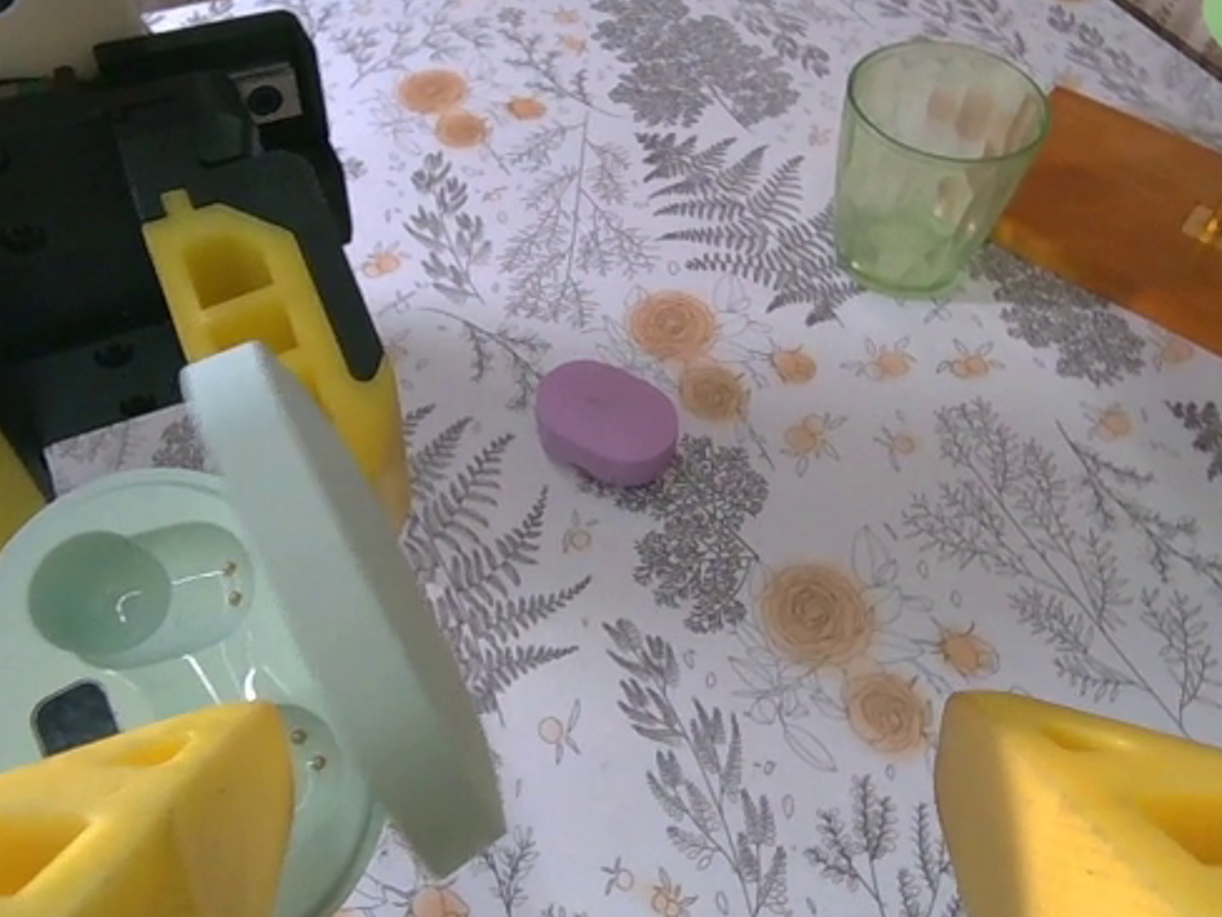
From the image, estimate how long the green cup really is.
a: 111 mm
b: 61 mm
a: 111 mm
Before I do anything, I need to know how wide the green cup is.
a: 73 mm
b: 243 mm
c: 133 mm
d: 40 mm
a: 73 mm
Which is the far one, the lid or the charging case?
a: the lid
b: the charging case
b: the charging case
